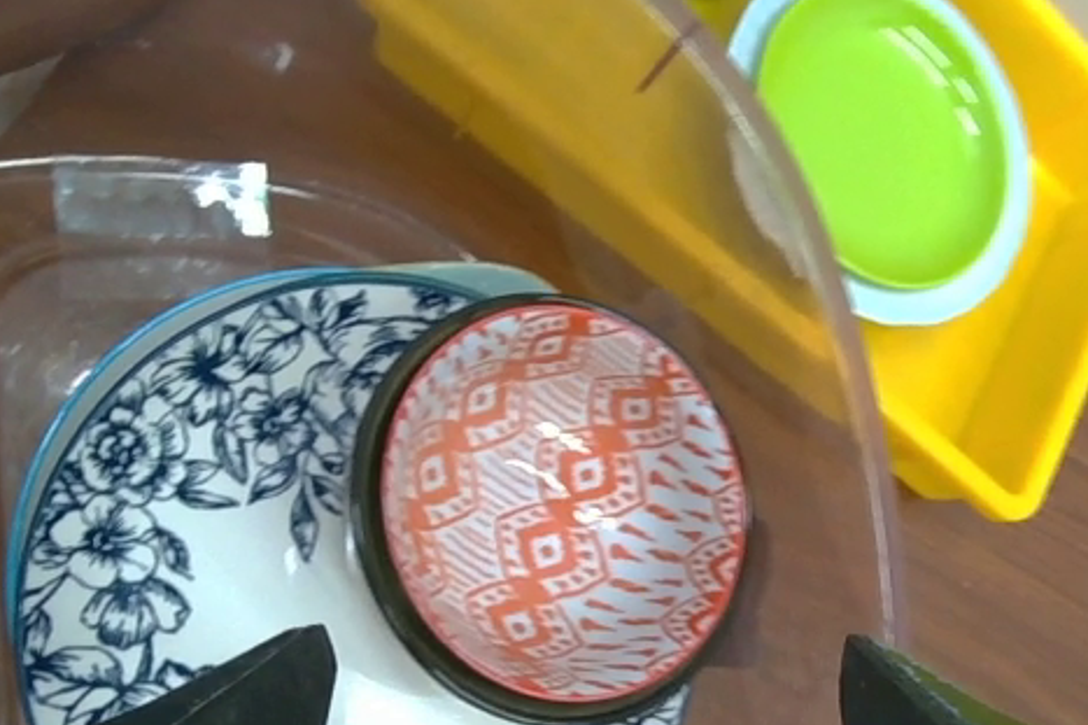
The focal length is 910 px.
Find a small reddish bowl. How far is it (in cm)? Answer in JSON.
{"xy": [564, 507], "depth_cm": 31.5}
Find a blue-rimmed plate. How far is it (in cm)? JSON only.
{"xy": [175, 635], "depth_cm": 27.0}
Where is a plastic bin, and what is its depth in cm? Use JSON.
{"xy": [851, 469], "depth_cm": 27.3}
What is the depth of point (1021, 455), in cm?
44.1
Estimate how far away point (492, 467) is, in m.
0.30
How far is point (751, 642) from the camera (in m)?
0.32
